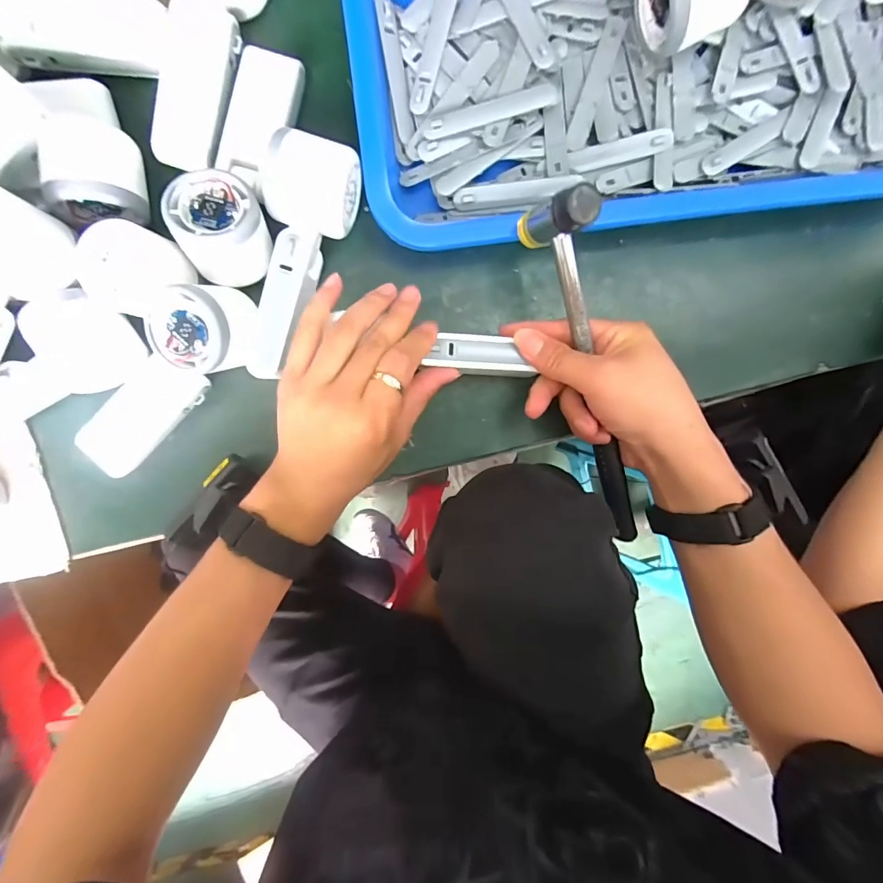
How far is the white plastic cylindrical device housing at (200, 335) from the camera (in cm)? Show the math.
Edges: (142, 319), (255, 319)
True size parallel to the image plane ≈ 7.9 cm
Size in the image = 255 - 142 = 113 px
Focal length ≈ 420 px
Depth = focal length · true size / size in the image = 420 · 7.9 / 113 = 29.4 cm
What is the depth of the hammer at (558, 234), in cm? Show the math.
Edges: (580, 181), (619, 539)
True size parallel to the image plane ≈ 24.9 cm
Size in the image = √((619 - 580)² + (539 - 181)²) = 360 px
Depth = focal length · true size / size in the image = 420 · 24.9 / 360 = 29.1 cm
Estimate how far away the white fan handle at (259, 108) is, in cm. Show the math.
Edges: (277, 53), (248, 168)
True size parallel to the image plane ≈ 8.8 cm
Size in the image = √((277 - 248)² + (168 - 53)²) = 119 px
Depth = focal length · true size / size in the image = 420 · 8.8 / 119 = 31.1 cm
